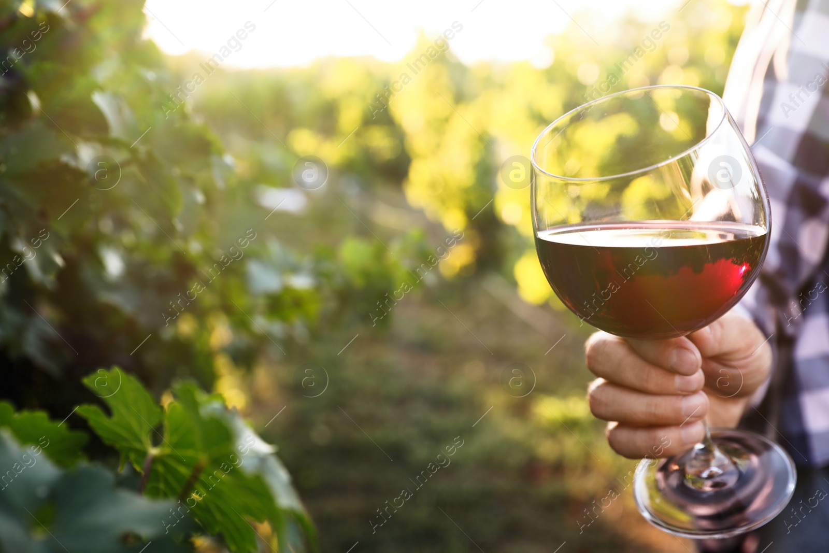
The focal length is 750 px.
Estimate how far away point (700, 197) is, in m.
0.318
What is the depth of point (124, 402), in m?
0.279
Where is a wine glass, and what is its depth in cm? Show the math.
Pixel: (663, 271)
Endpoints: (620, 92), (726, 536)
Span in the image = √((726 - 620)² + (536 - 92)²) = 456 px
Actual span ≈ 20.0 cm
Distance from the camera = focal length · actual span / span in the image = 750 · 20.0 / 456 = 32.9 cm
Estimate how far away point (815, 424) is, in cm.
42.3
